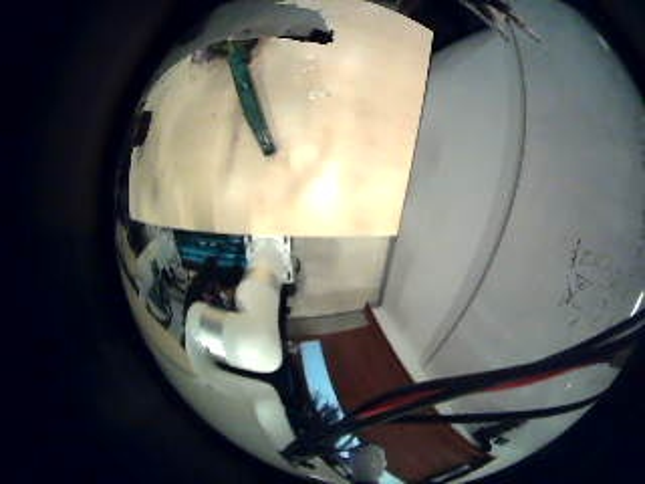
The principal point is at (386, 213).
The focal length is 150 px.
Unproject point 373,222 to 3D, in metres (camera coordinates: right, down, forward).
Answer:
(-0.039, 0.029, 0.443)

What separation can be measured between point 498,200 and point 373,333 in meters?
1.56

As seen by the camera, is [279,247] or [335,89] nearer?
[335,89]

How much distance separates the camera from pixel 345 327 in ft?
4.35

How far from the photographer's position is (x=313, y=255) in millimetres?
1140

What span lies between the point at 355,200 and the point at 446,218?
633 millimetres

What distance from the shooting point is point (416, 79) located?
1.152 feet

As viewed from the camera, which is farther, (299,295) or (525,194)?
(299,295)

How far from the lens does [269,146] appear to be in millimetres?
244

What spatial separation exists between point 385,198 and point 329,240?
2.975 ft

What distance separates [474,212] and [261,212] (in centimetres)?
83.8

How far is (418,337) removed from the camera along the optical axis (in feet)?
3.17

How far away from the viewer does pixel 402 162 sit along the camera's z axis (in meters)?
0.42

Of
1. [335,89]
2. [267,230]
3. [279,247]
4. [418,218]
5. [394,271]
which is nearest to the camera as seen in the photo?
[335,89]

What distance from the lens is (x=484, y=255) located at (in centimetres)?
63.0

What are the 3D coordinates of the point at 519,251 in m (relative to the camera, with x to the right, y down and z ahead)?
(0.543, 0.156, 0.486)

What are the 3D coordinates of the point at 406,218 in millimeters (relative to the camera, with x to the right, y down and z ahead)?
(153, 46, 1213)

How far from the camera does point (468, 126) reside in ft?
2.30

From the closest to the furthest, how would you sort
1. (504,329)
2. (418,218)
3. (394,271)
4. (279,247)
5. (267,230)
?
1. (267,230)
2. (279,247)
3. (504,329)
4. (418,218)
5. (394,271)

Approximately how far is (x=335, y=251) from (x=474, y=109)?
1.39 metres

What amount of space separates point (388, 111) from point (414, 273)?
3.447 feet

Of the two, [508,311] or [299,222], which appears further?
[508,311]

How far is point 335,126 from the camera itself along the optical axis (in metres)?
0.31
